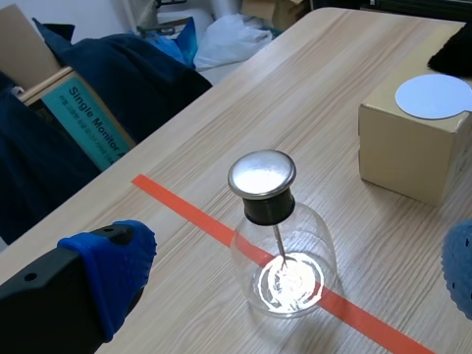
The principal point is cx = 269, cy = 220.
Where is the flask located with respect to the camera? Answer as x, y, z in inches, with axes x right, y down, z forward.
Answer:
(0.4, 0.7, 12.3)
